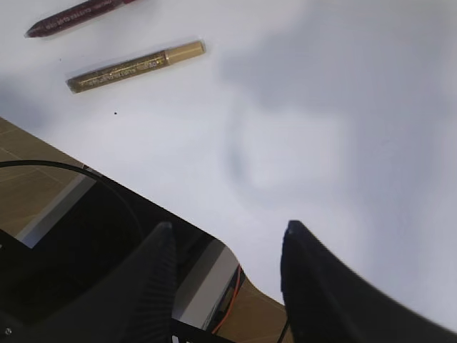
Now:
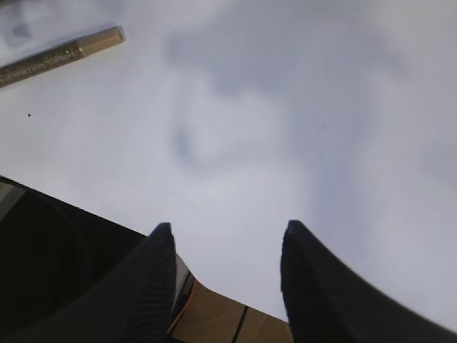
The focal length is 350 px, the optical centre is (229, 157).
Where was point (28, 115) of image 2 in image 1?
[115, 113]
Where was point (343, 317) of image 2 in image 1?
on the gripper
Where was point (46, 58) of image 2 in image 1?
[137, 63]
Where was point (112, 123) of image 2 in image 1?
[186, 125]
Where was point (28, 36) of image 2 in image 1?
[124, 44]
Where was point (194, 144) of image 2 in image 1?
[259, 150]
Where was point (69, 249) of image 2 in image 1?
[128, 243]
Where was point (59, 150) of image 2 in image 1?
[138, 146]
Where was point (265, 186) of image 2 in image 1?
[324, 195]
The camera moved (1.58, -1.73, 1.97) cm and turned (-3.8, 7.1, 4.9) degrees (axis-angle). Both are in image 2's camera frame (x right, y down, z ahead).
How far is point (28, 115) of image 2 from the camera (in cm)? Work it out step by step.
Match in image 1: (115, 113)
Lens distortion: small
Corrected for the turn = (115, 113) rotated by (3.8, -7.1, -4.9) degrees = (59, 99)
Disparity in x = 59 - 28 = 31 px
Pixels from centre = 59 - 229 = -170 px
Depth = (focal length · move right - pixels from centre · move ahead) / disparity = (350 · 1.58 - (-170) · 1.97) / 31 = (553 - (-334.9)) / 31 = 887.9 / 31 = 28.6 cm
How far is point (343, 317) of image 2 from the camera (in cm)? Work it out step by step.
Match in image 1: it moves with the camera, so can't triangulate
Estimated depth ≈ 6.7 cm
